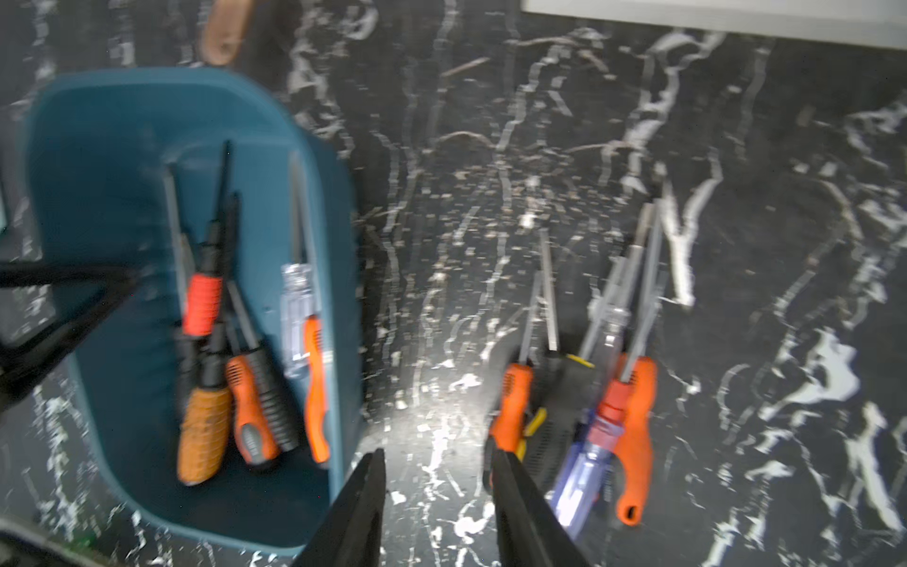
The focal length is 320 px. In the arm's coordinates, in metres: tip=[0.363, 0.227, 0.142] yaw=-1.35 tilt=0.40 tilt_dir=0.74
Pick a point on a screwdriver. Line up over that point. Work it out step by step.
Screwdriver: pixel (278, 412)
Where the gripper would land: (481, 343)
Error right in the image ≈ -0.141 m
Error up in the image ≈ -0.049 m
Image right, in the arm's axes = (cos(yaw), sin(yaw)) = (cos(-1.35), sin(-1.35)) = (0.219, -0.976)
Image up, in the arm's axes = (-sin(yaw), cos(yaw)) = (0.976, 0.219)
Move = error right × image right + error up × image up = -0.141 × (0.219, -0.976) + (-0.049) × (0.976, 0.219) = (-0.079, 0.127) m
Target = tip + move = (0.363, 0.227) + (-0.079, 0.127) = (0.284, 0.354) m
Distance to move = √((-0.079)² + 0.127²) = 0.150 m
Lined up before moving (within 0.02 m)? 0.150 ≥ 0.02, so no
